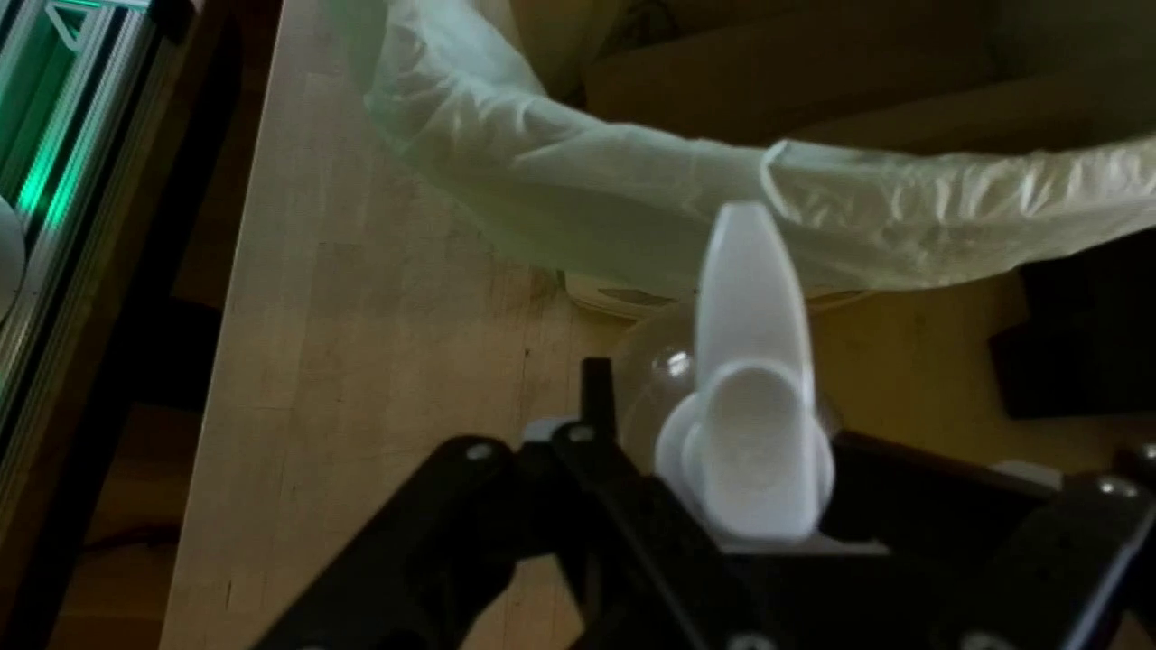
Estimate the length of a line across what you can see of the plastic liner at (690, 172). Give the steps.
Real size ≈ 18.4 cm
Endpoints: (370, 110), (1086, 249)
Size in pixels = √((1086 − 370)² + (249 − 110)²) = 729 px
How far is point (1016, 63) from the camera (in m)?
0.271
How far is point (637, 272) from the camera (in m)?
0.183
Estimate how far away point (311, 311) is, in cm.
35.2
